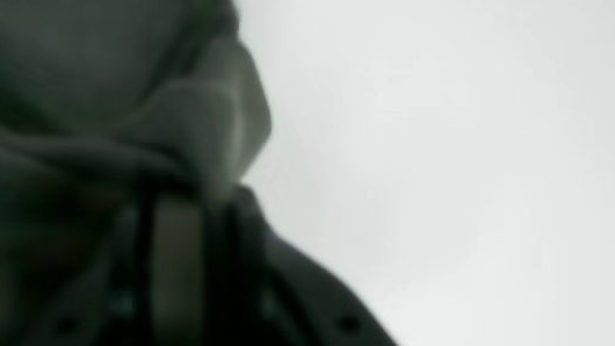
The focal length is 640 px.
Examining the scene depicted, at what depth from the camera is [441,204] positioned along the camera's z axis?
0.277 metres

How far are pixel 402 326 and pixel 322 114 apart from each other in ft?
0.297

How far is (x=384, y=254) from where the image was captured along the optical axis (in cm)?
26.2

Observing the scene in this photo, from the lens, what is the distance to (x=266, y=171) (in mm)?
247

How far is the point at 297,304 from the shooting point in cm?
8.7

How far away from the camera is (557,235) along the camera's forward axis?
0.298 metres

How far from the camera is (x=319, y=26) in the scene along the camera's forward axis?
0.272 meters

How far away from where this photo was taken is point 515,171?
0.296 m

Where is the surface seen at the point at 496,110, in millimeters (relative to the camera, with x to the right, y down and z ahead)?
(79, -25, 298)

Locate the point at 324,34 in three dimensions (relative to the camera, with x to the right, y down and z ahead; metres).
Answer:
(0.005, -0.055, 0.272)

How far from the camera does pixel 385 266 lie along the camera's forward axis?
261 mm

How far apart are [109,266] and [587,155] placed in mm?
270

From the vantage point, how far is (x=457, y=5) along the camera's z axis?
0.990ft

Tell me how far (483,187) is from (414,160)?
0.034 meters

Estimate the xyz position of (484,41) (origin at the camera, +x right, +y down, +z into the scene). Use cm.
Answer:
(7.5, -5.5, 30.4)
